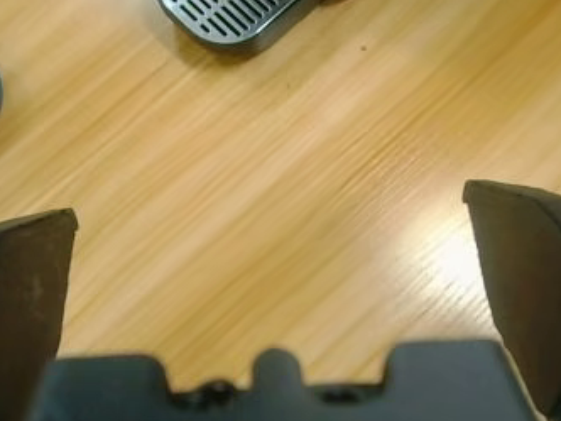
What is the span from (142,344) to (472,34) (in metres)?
0.288

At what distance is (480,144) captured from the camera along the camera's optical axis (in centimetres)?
31.8

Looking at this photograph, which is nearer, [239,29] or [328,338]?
[328,338]

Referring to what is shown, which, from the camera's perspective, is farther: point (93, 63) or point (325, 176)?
point (93, 63)

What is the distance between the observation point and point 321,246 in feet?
0.990

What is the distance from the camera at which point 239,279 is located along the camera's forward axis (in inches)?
11.70

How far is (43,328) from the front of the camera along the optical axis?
0.102 m

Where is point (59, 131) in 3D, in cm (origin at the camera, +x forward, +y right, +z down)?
(32.7, -14.3, -5.1)

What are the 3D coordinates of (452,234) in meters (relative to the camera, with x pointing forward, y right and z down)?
(0.302, 0.103, 0.014)

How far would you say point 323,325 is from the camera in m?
0.288

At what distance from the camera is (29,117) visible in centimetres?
33.0

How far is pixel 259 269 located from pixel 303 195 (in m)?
0.054

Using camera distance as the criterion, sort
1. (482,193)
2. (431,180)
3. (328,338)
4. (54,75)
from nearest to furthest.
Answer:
1. (482,193)
2. (328,338)
3. (431,180)
4. (54,75)

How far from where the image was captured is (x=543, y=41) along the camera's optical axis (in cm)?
33.8

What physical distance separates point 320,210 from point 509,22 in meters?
0.180

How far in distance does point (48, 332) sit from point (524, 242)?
0.099m

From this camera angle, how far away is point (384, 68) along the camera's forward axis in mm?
335

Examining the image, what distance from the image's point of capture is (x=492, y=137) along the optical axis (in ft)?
1.047

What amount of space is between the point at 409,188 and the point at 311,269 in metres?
0.079

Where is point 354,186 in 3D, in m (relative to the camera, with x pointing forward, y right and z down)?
(0.312, 0.045, -0.014)

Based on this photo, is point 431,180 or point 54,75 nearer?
point 431,180

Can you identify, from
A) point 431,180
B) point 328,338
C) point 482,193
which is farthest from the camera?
point 431,180

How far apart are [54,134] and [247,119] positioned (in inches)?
4.93
